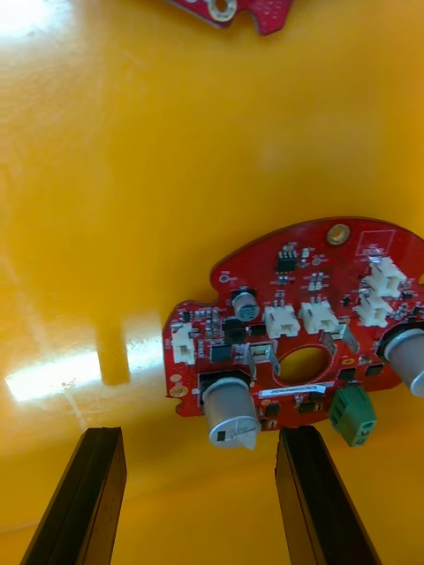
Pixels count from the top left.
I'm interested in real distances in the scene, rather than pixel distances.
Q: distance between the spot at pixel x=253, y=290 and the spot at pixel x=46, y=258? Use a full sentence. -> The spot at pixel x=46, y=258 lies at a distance from the spot at pixel x=253, y=290 of about 5.7 cm.
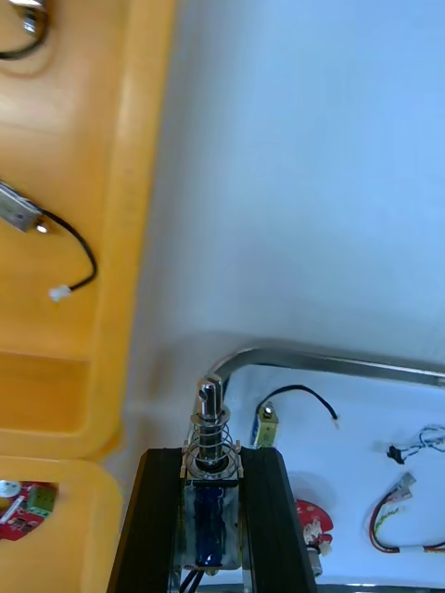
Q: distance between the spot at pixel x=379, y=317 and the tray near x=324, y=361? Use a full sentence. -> The tray near x=324, y=361 lies at a distance from the spot at pixel x=379, y=317 of about 5.3 cm.
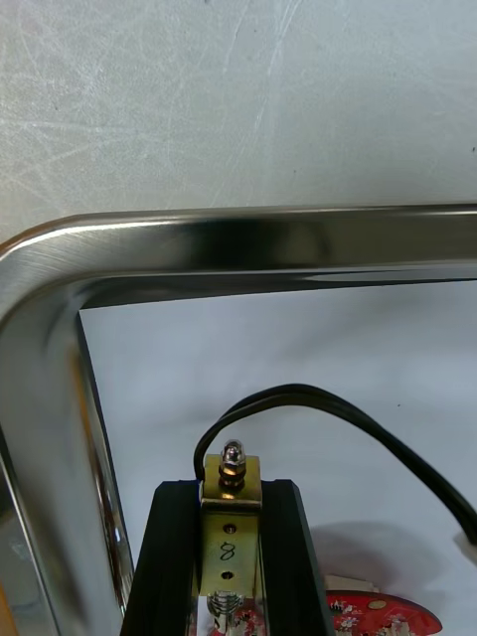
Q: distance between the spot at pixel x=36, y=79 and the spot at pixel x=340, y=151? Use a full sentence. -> The spot at pixel x=340, y=151 lies at a distance from the spot at pixel x=36, y=79 of about 7.3 cm.
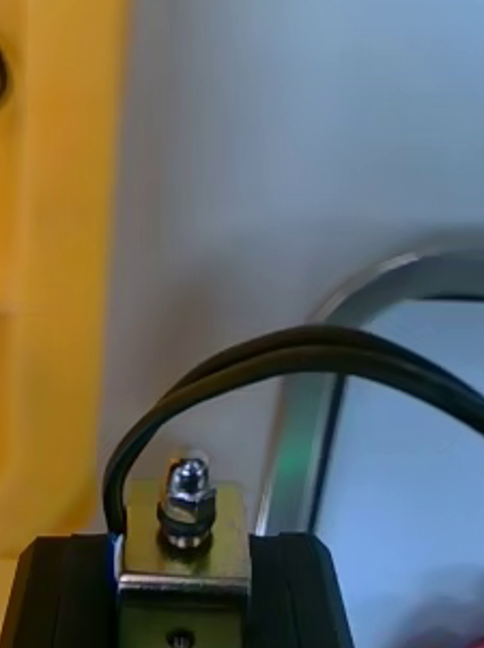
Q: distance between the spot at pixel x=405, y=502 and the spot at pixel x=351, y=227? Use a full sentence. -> The spot at pixel x=351, y=227 lies at a distance from the spot at pixel x=405, y=502 of about 8.9 cm.
